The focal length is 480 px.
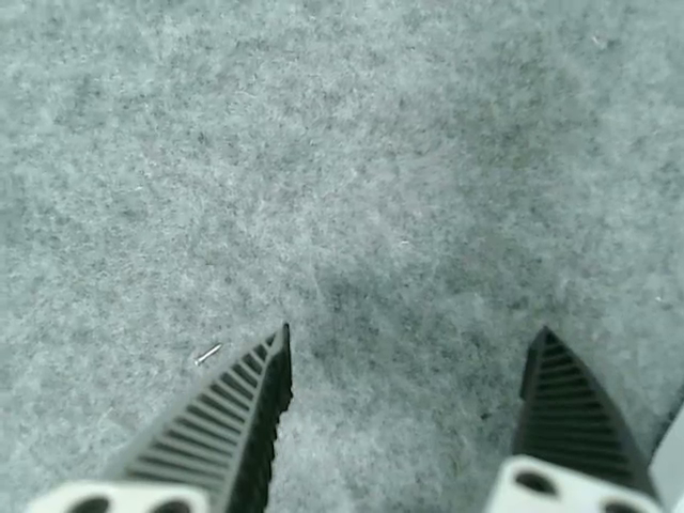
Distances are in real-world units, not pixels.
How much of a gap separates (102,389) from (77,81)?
8.2 cm

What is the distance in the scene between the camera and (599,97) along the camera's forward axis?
13.4 cm

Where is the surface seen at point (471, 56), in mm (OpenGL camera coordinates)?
(39, 54, -135)

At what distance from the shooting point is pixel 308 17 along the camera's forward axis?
0.437 ft

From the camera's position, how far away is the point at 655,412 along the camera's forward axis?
14.0 centimetres

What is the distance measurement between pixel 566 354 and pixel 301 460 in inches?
2.89

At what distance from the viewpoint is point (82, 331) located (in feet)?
0.427

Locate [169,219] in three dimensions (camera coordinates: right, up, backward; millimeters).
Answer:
(-44, 9, -131)

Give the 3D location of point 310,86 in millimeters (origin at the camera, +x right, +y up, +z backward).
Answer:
(-6, 46, -134)

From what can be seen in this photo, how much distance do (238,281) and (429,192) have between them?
0.190 feet

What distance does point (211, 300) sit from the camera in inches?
5.18

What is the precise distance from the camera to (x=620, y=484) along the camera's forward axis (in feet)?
0.236

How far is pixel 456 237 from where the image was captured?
5.31 inches

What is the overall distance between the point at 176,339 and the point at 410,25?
107 mm

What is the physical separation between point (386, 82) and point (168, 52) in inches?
2.34

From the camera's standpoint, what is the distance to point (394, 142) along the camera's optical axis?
135 millimetres

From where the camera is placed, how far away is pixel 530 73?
13.5 cm
